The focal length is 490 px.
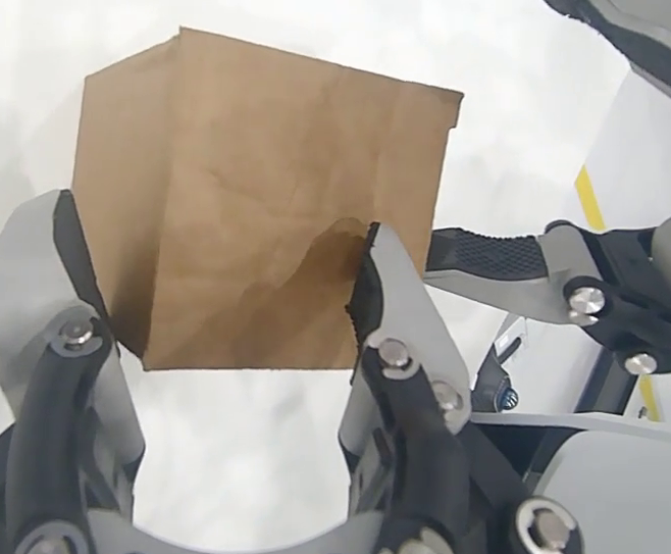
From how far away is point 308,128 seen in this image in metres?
0.121

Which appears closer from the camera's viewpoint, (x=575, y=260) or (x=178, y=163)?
(x=178, y=163)

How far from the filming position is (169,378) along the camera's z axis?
0.683 feet

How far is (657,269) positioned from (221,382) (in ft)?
0.580

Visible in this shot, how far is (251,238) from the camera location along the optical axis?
0.120 m

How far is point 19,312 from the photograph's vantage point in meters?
0.085

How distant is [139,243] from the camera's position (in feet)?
0.374

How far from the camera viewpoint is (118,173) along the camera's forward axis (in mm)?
125

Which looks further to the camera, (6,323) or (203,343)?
(203,343)

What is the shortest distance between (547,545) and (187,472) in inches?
7.28

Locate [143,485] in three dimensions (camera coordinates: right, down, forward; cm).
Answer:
(-8.3, 9.2, 20.9)

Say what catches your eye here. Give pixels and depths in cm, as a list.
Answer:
- small brown carton (267, 179): 11.8 cm

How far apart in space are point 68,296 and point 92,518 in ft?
0.141

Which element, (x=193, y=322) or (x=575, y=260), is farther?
(x=575, y=260)

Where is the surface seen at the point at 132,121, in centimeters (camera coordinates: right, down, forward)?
(-5.3, -4.1, 11.9)

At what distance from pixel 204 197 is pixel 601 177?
2.324 meters

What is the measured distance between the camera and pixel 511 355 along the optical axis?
1685mm

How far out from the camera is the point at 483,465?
0.091 m
